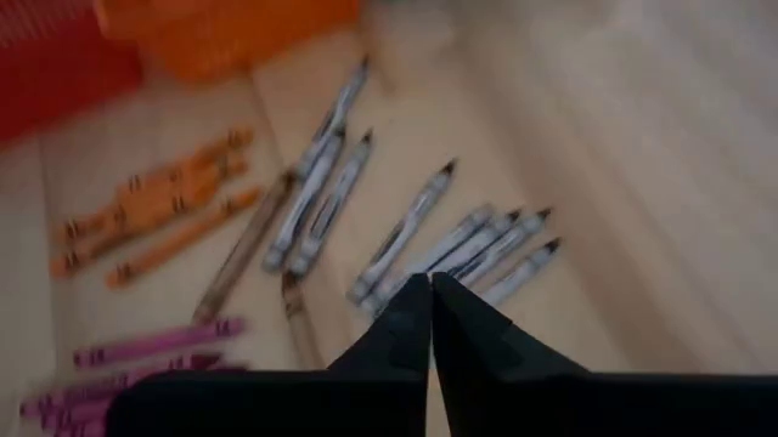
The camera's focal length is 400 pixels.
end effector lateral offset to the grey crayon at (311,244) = 5.3 cm to the left
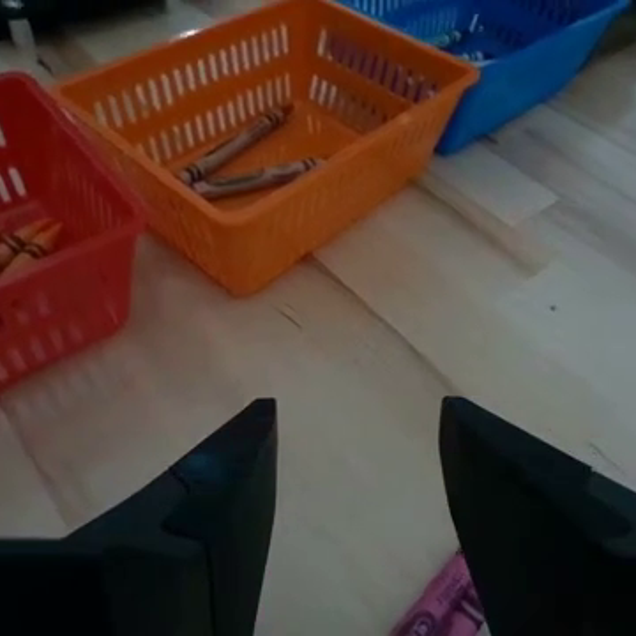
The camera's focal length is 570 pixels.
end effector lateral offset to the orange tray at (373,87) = 2.3 cm to the right
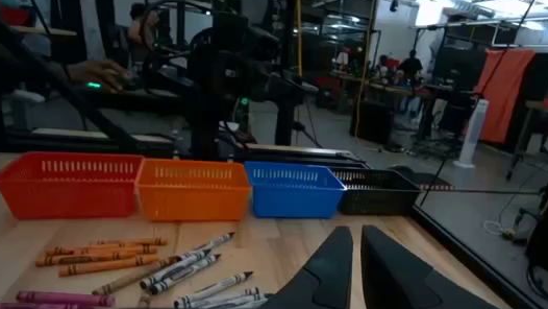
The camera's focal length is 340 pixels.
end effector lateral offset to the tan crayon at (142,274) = 20.1 cm to the left
